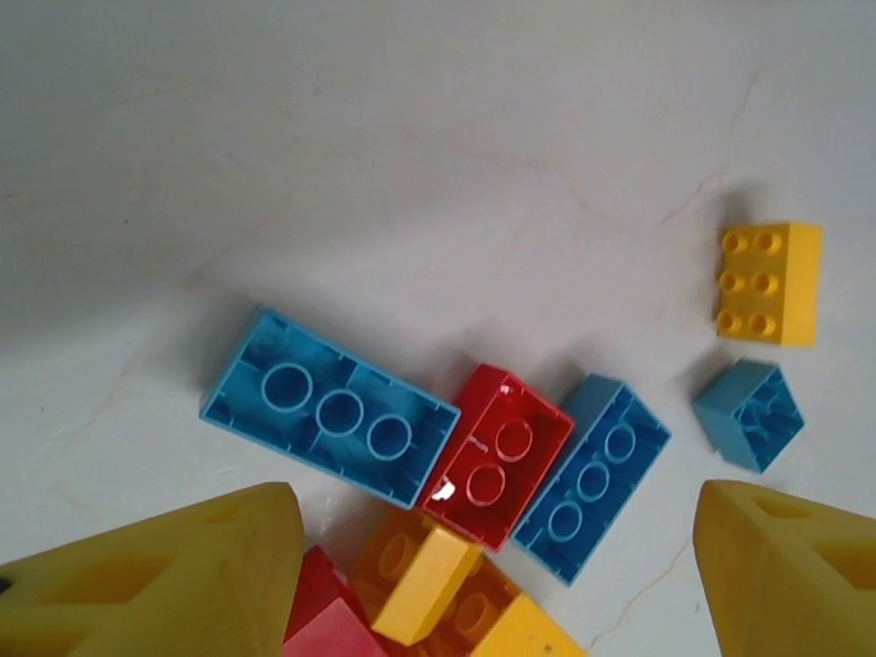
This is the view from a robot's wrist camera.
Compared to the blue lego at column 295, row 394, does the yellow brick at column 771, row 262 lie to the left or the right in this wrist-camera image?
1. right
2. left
1.
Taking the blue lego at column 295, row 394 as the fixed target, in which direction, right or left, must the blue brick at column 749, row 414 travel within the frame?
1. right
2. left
2.
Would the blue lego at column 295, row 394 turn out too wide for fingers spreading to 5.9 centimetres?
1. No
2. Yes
1.
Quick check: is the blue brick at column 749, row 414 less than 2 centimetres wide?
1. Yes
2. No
2.
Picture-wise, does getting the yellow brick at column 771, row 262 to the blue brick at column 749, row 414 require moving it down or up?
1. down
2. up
1.
